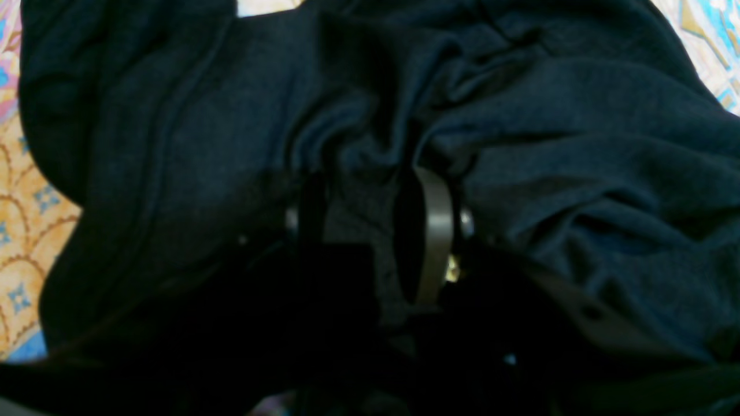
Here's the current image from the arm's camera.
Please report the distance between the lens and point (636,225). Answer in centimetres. Relative to the camera, point (636,225) sits at a depth of 11.8cm.
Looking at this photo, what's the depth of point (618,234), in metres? Point (618,234) appears at a camera distance of 0.121m.
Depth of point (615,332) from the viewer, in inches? Point (615,332) lies at roughly 2.1in from the camera.
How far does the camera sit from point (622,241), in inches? The depth of point (622,241) is 4.8in.
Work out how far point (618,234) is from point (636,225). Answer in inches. The Euclidean distance from point (618,234) to point (636,225) measures 0.3in.
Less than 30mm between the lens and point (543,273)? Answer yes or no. no
